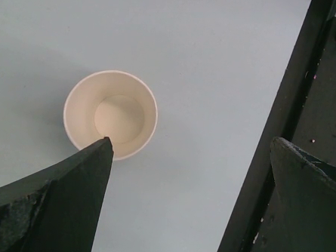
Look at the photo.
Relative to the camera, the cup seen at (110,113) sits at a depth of 378 mm.
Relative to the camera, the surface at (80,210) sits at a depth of 114 mm.
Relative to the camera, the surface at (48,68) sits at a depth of 375 mm.
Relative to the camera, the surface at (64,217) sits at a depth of 101 mm.
